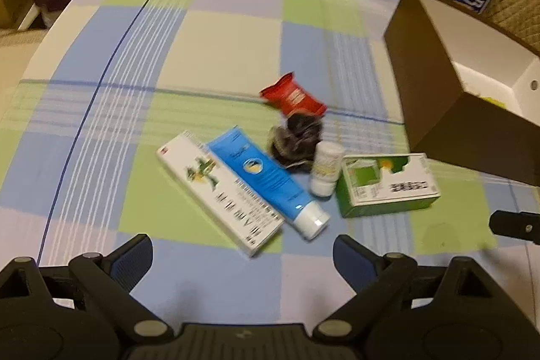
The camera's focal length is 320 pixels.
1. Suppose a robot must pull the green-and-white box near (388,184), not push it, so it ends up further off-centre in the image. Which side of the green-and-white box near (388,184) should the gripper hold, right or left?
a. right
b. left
a. right
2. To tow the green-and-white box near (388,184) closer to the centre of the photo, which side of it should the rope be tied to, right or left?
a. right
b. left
b. left
